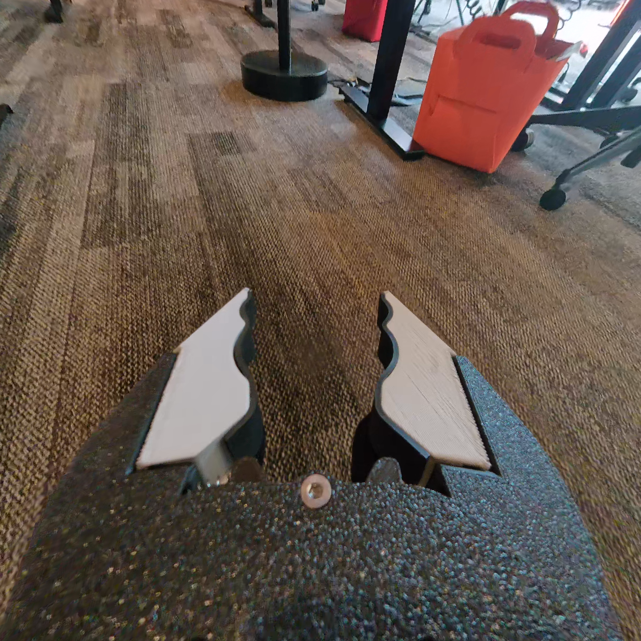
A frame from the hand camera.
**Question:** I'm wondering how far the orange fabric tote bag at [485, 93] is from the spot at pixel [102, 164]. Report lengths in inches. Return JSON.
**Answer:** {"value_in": 42.3}

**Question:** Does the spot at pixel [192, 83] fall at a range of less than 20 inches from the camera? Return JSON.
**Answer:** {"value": false}

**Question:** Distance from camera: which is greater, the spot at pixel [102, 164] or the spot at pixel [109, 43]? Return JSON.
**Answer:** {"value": "spot at pixel [109, 43]"}

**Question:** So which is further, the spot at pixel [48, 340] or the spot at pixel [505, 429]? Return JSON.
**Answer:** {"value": "spot at pixel [48, 340]"}

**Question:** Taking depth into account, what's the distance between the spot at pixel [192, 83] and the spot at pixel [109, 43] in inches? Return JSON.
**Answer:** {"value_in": 27.2}

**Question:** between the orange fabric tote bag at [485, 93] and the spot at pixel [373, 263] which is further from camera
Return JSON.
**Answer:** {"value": "orange fabric tote bag at [485, 93]"}

